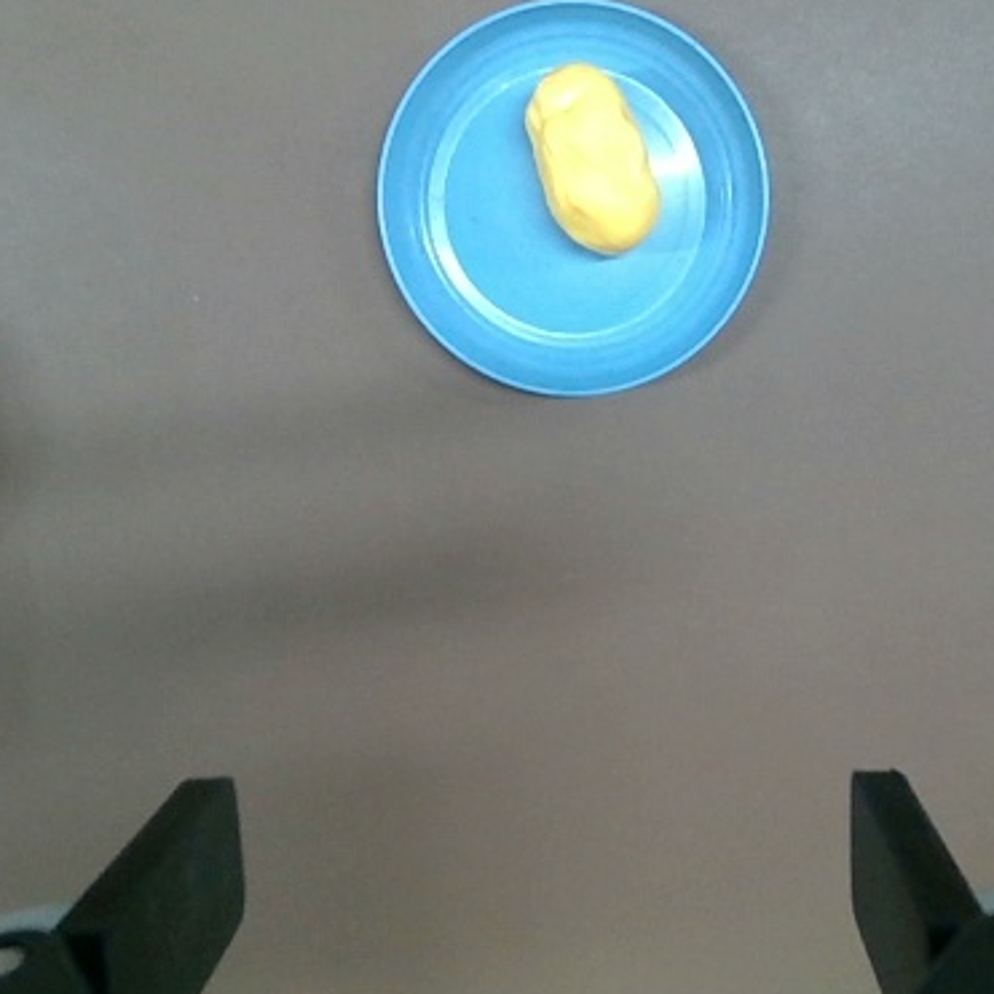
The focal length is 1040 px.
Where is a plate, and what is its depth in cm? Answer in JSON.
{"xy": [478, 277], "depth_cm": 54.4}
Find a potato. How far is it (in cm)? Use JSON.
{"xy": [593, 162], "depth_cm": 49.6}
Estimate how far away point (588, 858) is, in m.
0.599
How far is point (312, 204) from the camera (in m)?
0.546
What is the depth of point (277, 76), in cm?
53.5
